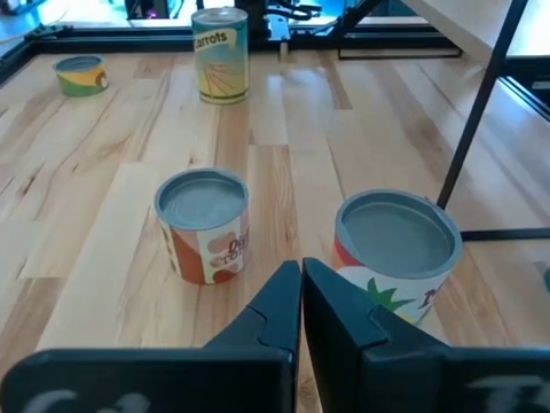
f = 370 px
### Calculate the distance from the pale panel at column 468, row 24 to the spot at column 226, row 310. I need it in centimetres.
25.9

### Now find how far the spot at column 299, row 76 is from the spot at column 457, row 303. I need it in centimetres.
39.7

### Estimate how far from the lens the pale panel at column 468, row 24 is. I need it in centimetres.
26.2

### Let me know the depth of the spot at column 397, row 281. I need it in centimetres.
17.4

### How much distance separates the camera from the spot at column 315, row 188, in centimetres?
35.2

### How far away does the spot at column 299, row 76 sit from the point where this was shot, in centimetres?
54.7

### What is the distance between the camera and the spot at column 160, row 205, in centimetres?
24.8

